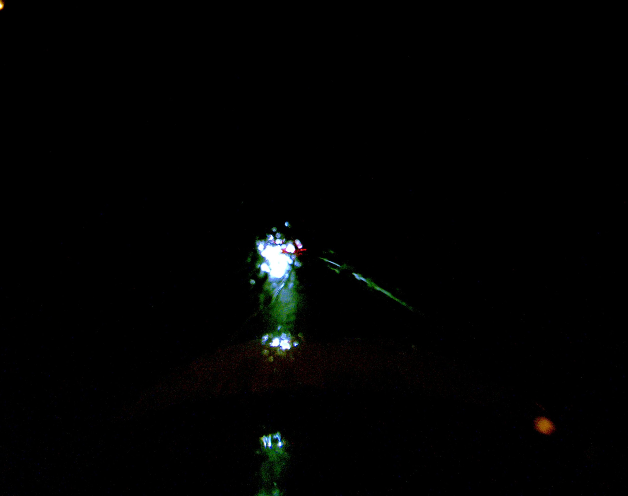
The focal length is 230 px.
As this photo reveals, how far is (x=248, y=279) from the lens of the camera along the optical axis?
1214 centimetres

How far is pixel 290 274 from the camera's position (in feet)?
45.9

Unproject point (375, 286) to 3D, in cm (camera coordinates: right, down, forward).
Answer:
(220, 151, 899)

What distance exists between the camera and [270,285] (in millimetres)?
10211

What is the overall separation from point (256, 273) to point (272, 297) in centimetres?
787

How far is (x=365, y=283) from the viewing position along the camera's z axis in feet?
33.6

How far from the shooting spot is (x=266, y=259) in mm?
32724

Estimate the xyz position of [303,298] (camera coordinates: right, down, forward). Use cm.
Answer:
(-49, 162, 750)

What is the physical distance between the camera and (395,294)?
734cm

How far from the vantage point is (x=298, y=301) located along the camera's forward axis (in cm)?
717

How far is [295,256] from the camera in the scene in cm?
4966

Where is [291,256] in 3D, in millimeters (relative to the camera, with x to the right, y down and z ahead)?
(-5612, 1965, 49705)

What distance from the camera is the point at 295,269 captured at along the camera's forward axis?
58.5ft

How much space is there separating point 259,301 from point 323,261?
21187 mm
